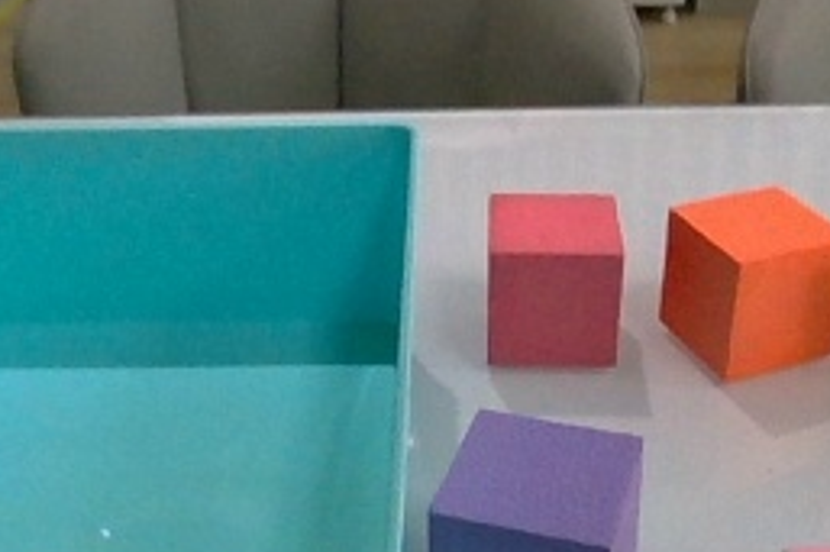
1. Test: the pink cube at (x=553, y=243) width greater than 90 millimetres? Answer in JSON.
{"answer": false}
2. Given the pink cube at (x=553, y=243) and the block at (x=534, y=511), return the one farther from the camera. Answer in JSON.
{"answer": "pink cube"}
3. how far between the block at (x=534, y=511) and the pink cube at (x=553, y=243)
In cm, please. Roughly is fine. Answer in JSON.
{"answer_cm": 19}
